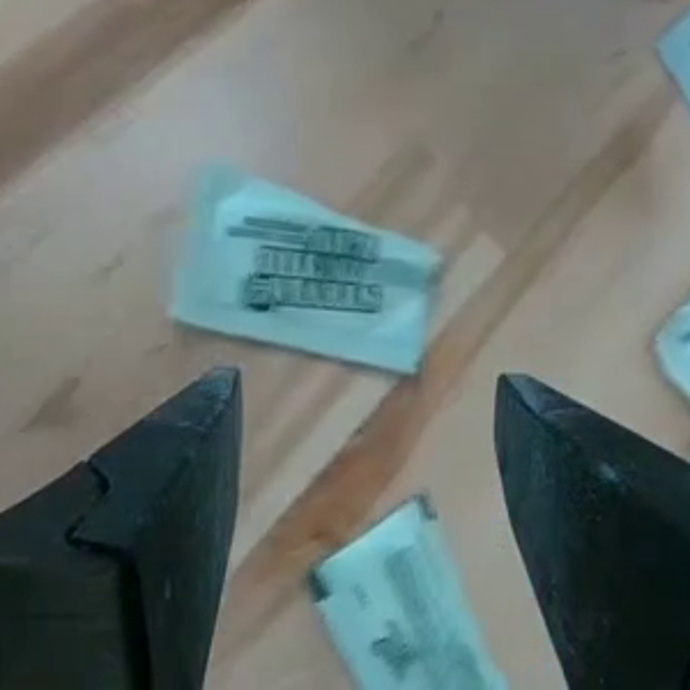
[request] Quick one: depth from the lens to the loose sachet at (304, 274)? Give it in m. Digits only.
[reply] 0.167
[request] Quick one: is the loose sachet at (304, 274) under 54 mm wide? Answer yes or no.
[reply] Yes
